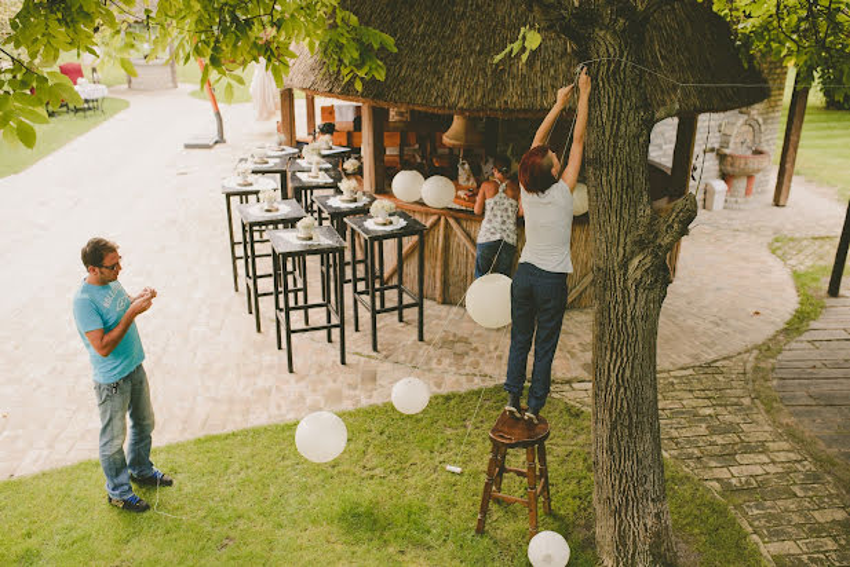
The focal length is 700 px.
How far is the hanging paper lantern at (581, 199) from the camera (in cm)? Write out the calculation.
Edge pixels: (580, 183), (581, 216)
Real size: about 35.1 cm
Size in the image = sqrt((581 - 580)^2 + (216 - 183)^2) = 33 px
Distance = focal length * real size / size in the image = 700 * 35.1 / 33 = 744.5 cm
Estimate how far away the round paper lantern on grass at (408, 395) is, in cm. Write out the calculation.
Edge pixels: (390, 395), (430, 395)
Real size: about 29.9 cm
Size in the image = 430 - 390 = 40 px
Distance = focal length * real size / size in the image = 700 * 29.9 / 40 = 523.2 cm
